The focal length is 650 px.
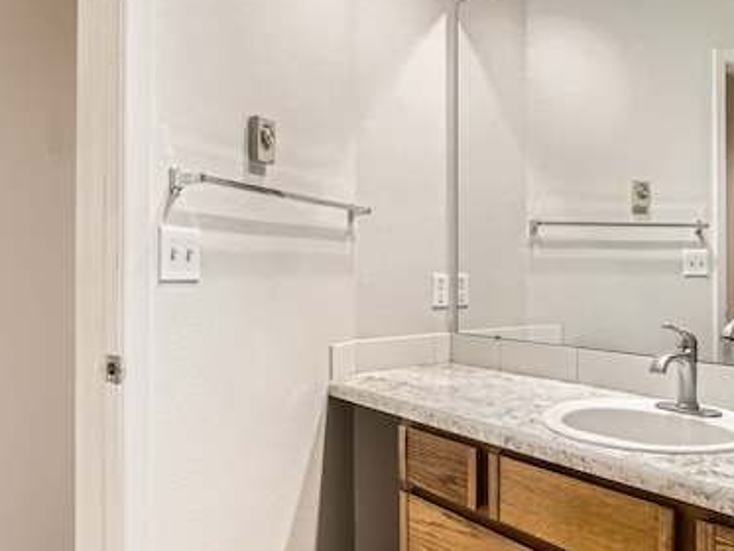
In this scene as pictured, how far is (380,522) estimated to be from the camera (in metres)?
2.19

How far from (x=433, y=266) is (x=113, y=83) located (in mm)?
1219

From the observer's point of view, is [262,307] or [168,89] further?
[262,307]

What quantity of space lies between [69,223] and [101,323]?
1.27 meters

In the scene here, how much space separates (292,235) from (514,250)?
2.48 ft

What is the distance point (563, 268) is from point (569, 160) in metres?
0.34

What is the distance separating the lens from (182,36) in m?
1.49

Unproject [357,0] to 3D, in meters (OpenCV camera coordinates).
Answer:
(-0.02, -0.89, 2.10)

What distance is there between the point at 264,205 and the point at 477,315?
2.87ft

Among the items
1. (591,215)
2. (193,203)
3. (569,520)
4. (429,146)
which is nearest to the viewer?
(569,520)

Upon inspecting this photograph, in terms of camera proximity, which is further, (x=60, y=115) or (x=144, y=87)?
(x=60, y=115)

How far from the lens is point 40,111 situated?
95.4 inches

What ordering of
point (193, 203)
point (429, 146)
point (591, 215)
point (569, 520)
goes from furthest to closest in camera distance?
point (429, 146) → point (591, 215) → point (193, 203) → point (569, 520)

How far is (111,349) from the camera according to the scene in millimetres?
1372

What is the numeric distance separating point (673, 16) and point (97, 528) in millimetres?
1830

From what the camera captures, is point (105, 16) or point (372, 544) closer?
point (105, 16)

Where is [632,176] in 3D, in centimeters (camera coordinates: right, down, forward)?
(76, -28, 175)

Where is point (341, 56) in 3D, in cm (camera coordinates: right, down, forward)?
(-7, -68, 202)

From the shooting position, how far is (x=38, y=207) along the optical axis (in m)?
2.43

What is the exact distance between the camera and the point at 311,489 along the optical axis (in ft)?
6.32

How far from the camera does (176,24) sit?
1477 mm

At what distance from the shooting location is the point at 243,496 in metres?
1.68

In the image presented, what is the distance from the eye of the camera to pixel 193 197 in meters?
1.51
